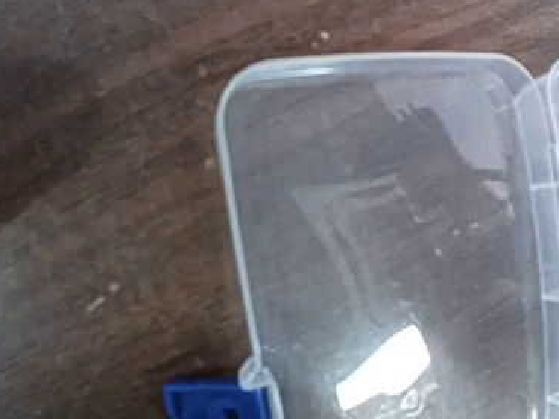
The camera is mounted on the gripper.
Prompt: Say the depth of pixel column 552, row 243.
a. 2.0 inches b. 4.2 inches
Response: b.

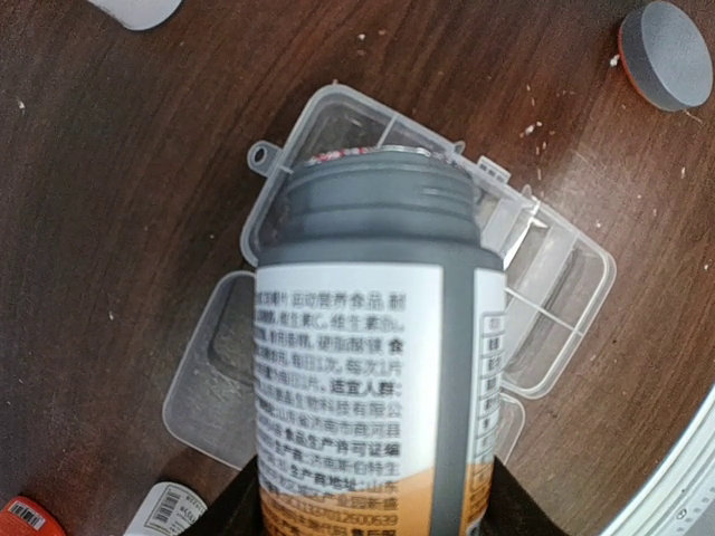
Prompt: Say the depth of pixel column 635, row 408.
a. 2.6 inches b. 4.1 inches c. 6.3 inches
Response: c.

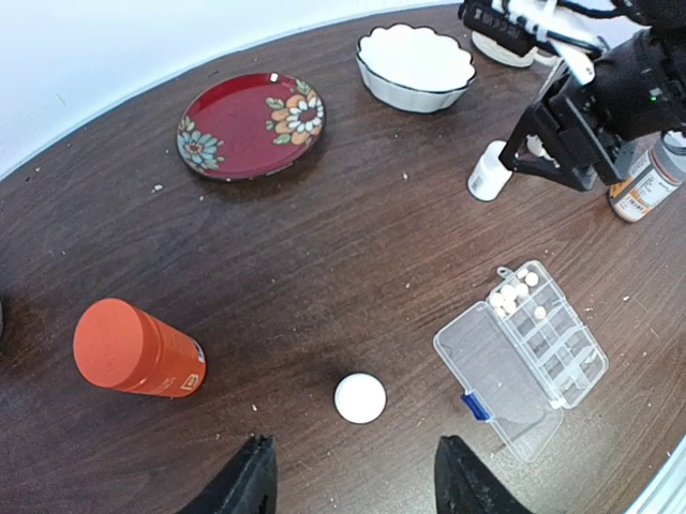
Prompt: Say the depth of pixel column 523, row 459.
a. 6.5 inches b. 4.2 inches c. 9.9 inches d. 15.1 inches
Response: c.

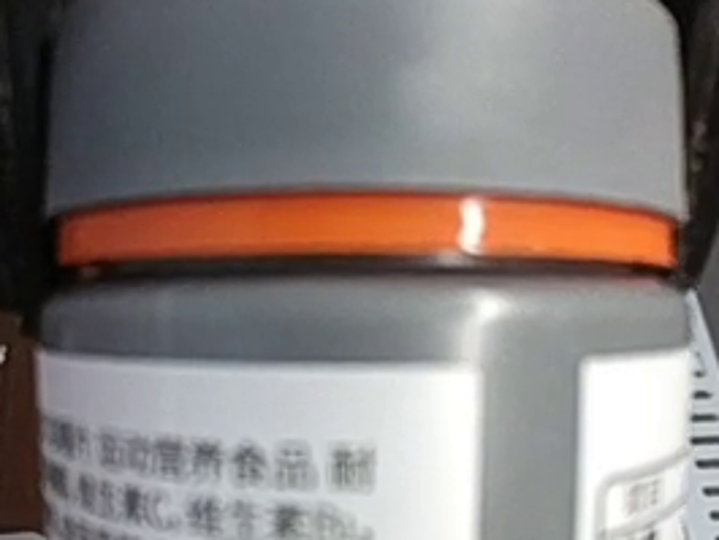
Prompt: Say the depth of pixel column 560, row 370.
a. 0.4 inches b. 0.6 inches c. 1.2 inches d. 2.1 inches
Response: d.

